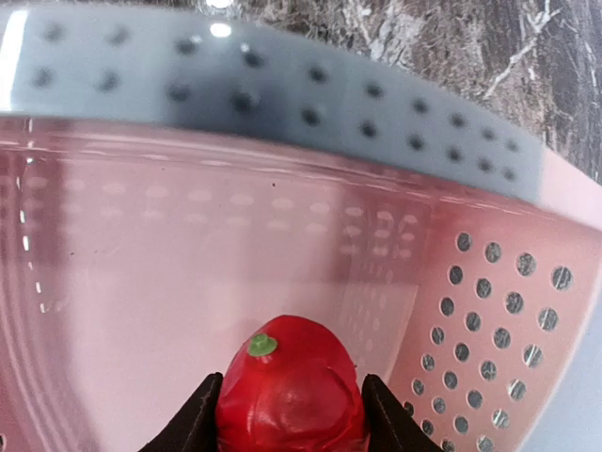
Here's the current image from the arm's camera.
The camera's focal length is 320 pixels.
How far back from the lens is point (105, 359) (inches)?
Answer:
4.1 inches.
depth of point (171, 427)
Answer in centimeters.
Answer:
6.2 centimeters.
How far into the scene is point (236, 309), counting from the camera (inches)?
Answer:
4.7 inches.
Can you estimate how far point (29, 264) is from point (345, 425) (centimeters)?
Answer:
11.5 centimeters.
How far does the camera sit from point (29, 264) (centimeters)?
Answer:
8.9 centimeters.
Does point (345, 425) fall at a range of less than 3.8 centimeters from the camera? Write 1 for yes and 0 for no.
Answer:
0
